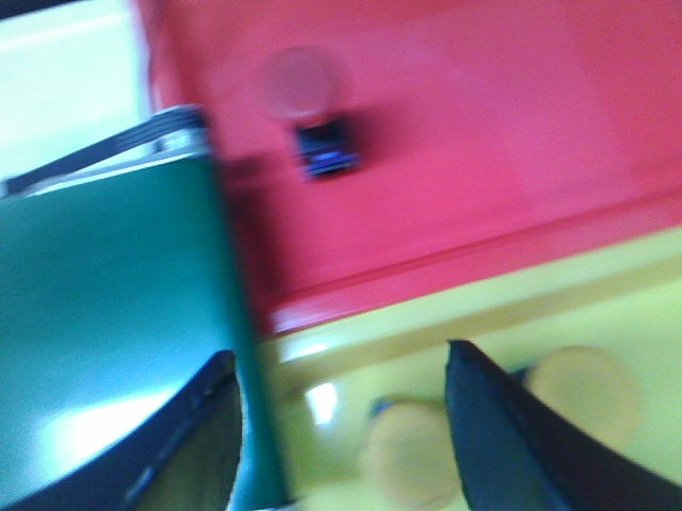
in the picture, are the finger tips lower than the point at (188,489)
no

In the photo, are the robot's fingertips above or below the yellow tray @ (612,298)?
below

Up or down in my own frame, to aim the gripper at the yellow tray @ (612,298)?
down

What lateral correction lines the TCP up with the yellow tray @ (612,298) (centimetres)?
right by 13.8 cm

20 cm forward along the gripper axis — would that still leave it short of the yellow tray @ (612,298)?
no

